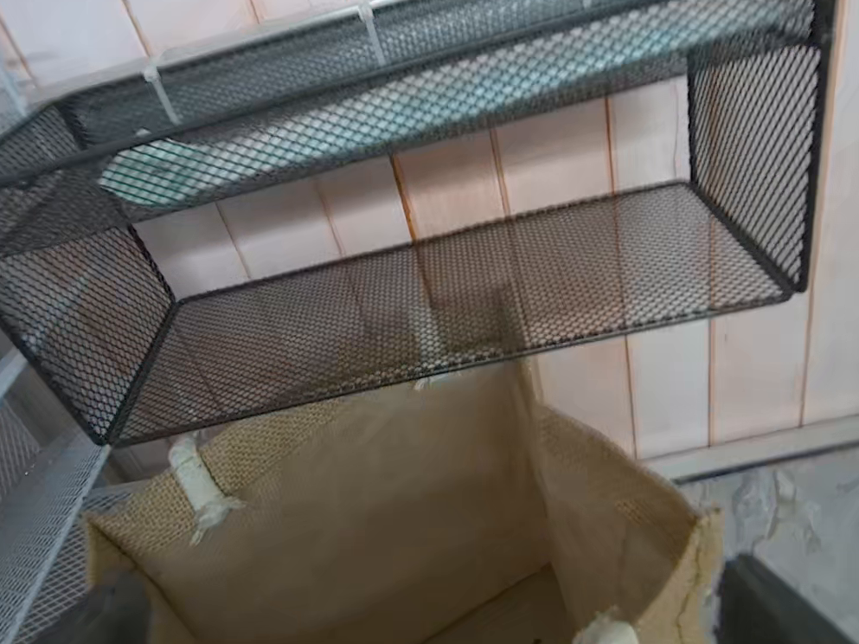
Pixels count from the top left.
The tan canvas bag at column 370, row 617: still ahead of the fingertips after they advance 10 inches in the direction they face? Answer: No.
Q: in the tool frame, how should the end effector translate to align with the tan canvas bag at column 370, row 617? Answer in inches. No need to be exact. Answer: Left 1 inch / down 10 inches.
